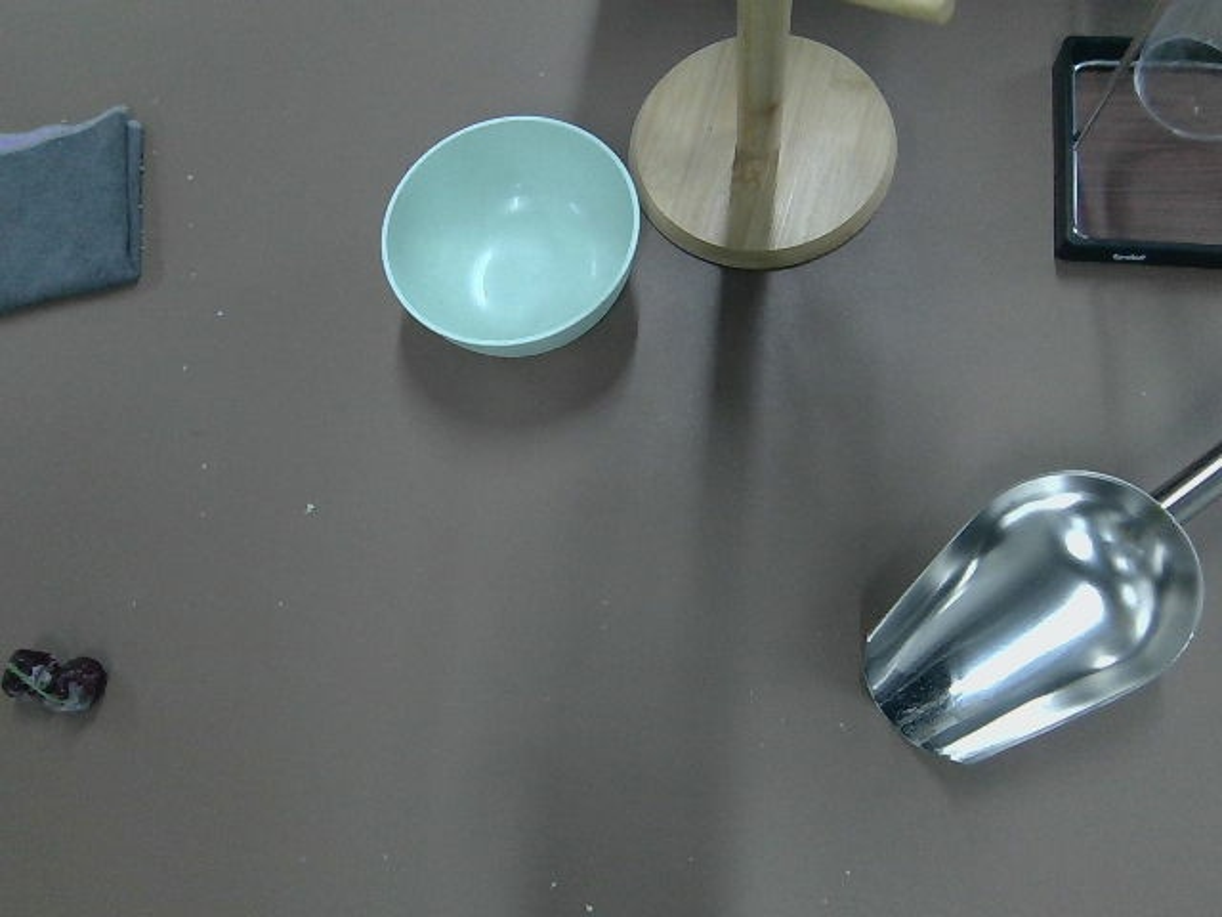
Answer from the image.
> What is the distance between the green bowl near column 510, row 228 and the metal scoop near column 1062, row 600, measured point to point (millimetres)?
343 millimetres
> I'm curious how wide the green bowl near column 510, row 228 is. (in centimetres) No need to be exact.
13 centimetres
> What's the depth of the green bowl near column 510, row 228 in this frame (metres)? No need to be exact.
0.50 metres
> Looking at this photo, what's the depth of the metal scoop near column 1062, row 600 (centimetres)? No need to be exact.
40 centimetres
